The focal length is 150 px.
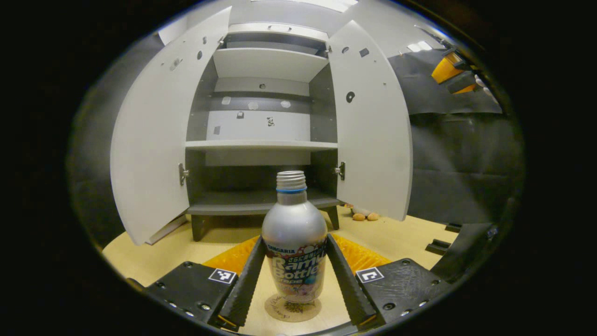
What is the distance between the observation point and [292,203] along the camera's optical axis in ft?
0.376

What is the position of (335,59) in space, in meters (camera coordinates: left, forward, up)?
(-0.144, 0.409, 0.479)

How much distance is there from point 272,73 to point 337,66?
0.335 metres

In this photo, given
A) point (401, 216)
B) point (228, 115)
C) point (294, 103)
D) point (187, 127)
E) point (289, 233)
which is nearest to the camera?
point (289, 233)

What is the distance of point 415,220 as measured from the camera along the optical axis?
45.1 cm

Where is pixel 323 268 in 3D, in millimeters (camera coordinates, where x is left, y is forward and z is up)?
(-26, 118, -113)

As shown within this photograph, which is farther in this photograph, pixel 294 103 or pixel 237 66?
pixel 294 103

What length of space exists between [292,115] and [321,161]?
305 millimetres

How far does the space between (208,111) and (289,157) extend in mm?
444

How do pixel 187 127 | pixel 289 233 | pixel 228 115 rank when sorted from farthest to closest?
pixel 228 115, pixel 187 127, pixel 289 233

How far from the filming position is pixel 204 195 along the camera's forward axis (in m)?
0.447

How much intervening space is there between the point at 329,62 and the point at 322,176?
53.6 cm

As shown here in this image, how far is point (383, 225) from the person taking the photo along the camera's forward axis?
465mm

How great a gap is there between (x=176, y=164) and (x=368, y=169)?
45.9 centimetres

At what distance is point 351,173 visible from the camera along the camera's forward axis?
15.40 inches

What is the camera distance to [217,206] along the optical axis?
14.44 inches

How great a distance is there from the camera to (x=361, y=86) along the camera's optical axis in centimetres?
32.0

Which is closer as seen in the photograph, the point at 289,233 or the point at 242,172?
the point at 289,233

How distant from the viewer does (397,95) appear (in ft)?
0.733

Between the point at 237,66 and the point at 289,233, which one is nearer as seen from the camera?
the point at 289,233

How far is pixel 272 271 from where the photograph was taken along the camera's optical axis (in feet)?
0.370

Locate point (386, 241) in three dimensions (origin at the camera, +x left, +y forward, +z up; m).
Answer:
(-0.279, 0.358, -0.255)

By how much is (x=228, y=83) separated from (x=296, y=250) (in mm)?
792
